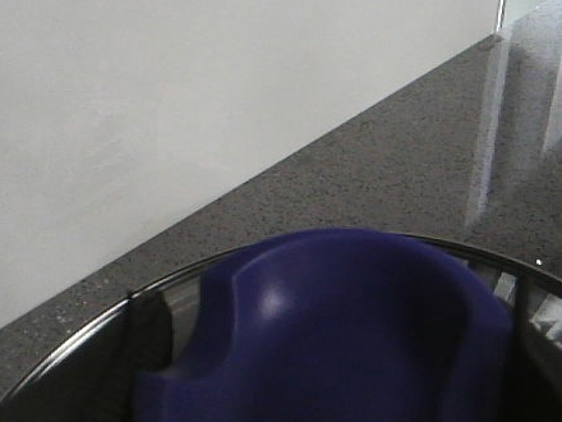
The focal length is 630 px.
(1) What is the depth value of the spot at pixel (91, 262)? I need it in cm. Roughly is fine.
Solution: Roughly 43 cm.
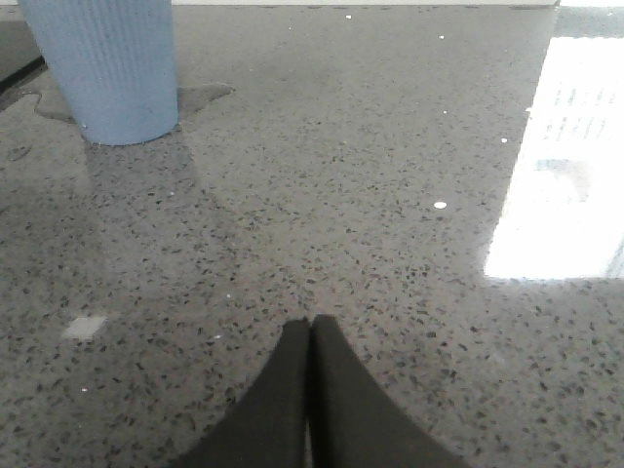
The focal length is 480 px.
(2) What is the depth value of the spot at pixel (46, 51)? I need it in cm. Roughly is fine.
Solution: Roughly 24 cm.
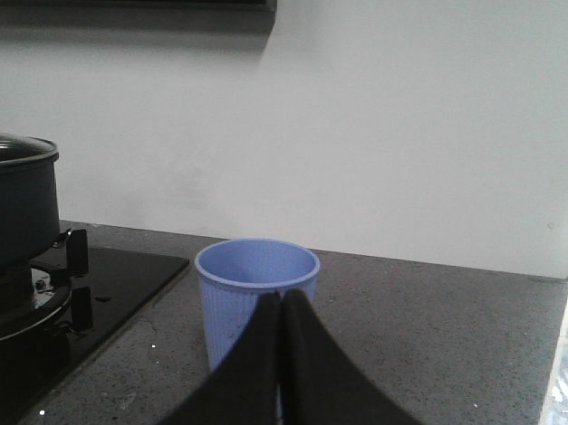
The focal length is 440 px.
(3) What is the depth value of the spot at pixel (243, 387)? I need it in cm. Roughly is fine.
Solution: Roughly 7 cm.
